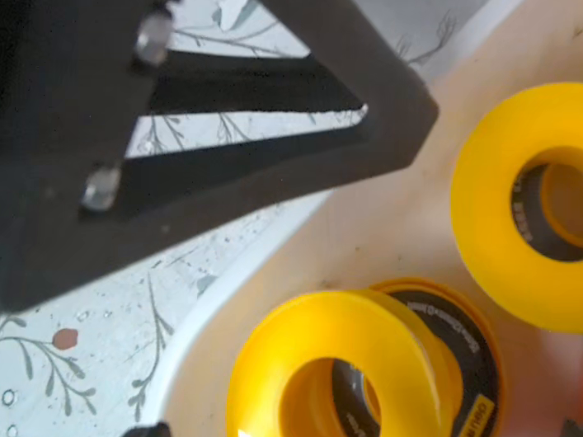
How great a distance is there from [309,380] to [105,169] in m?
0.088

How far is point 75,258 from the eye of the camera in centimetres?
8.2

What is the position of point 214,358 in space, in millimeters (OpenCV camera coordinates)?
(-19, 33, 153)

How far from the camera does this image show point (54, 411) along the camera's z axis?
232 mm

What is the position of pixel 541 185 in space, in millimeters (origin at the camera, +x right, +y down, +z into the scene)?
(74, -9, 156)

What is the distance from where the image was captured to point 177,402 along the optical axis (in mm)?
147

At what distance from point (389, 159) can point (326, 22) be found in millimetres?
33

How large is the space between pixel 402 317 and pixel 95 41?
9.5 centimetres

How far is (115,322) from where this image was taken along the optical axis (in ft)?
0.745

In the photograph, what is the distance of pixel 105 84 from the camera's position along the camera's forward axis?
0.236 feet

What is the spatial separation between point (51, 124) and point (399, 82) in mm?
63

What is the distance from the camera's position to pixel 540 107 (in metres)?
0.134

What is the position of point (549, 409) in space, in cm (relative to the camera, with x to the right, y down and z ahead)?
(7.9, 5.3, 16.7)

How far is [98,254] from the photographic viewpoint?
8.4 centimetres

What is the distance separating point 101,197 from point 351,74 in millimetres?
46

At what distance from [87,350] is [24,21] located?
0.186 m

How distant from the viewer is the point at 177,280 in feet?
0.723

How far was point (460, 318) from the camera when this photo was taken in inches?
6.20
